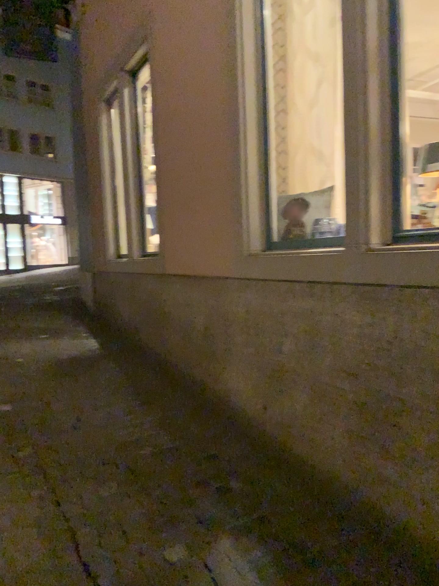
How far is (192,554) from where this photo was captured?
6.61 feet

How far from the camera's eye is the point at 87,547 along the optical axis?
81.7 inches

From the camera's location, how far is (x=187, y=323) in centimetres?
392

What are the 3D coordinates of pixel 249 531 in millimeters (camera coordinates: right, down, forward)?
(135, 1076, 2145)

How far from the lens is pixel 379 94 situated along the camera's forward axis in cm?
212

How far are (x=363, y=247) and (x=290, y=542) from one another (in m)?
1.31

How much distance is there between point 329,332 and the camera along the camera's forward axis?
93.1 inches

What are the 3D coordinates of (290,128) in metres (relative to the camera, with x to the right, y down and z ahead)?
(0.46, -1.01, 3.12)

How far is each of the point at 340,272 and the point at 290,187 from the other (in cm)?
109

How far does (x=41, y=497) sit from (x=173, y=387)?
1.59 metres

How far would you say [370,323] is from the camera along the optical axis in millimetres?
2111

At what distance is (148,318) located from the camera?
4.72 m

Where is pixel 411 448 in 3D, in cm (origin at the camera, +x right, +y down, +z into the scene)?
(76, 64, 191)

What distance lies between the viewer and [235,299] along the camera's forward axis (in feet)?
10.6

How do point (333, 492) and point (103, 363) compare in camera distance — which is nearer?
point (333, 492)

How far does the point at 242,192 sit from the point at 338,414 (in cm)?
152

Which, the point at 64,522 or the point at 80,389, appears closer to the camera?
the point at 64,522

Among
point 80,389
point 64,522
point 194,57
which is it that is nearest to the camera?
point 64,522

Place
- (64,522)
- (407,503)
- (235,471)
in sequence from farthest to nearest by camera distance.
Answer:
(235,471) → (64,522) → (407,503)

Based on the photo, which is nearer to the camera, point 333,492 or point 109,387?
point 333,492

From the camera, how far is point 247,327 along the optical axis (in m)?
3.09

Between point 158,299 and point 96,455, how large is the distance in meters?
1.85

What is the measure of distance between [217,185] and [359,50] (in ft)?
4.81
